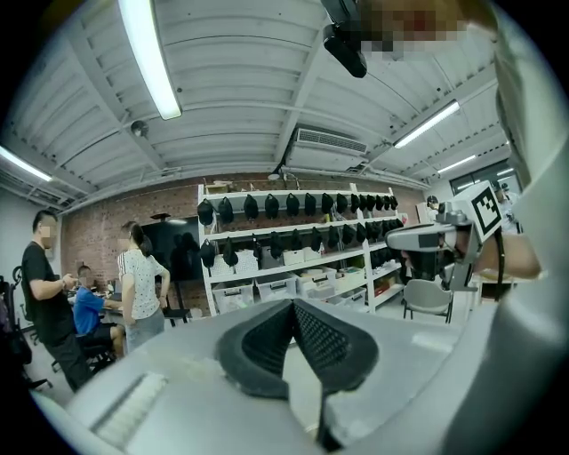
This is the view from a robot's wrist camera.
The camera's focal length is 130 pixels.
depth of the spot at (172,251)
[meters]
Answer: 1.19 m
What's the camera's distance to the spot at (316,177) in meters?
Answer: 2.30 m
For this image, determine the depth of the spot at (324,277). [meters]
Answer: 1.32 m
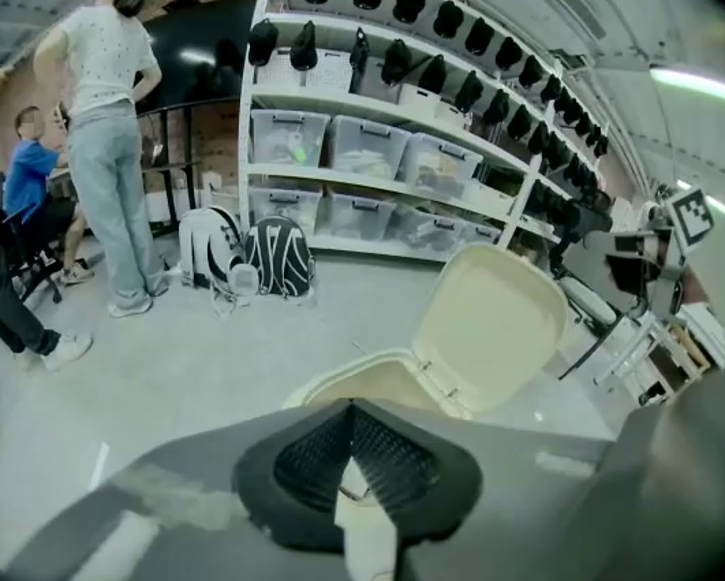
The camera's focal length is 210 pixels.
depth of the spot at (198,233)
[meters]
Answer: 0.75 m
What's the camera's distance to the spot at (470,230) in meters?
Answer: 1.40 m
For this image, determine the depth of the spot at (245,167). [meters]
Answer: 0.90 m
